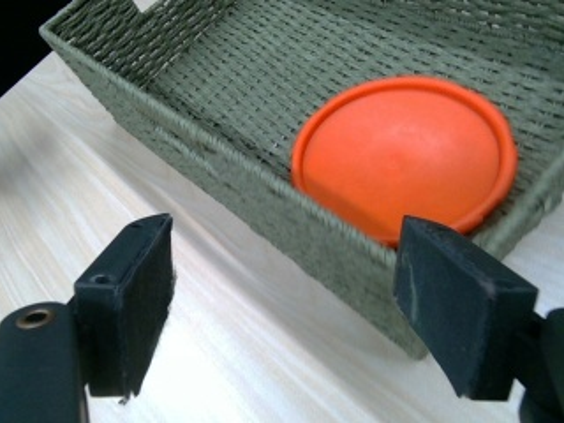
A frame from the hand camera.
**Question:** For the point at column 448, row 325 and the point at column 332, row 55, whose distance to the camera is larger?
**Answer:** point at column 332, row 55

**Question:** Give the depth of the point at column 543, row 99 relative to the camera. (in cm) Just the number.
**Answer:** 29.5

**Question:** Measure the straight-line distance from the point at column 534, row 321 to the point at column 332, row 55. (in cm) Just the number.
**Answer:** 34.3

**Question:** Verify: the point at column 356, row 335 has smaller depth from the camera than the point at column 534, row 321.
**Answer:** Nope.

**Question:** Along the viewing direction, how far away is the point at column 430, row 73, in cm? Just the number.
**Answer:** 33.2

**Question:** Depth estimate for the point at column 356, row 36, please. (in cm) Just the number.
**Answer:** 37.6

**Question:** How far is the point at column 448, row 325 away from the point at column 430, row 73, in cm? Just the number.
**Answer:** 30.0

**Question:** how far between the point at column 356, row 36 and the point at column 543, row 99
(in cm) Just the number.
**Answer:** 16.8

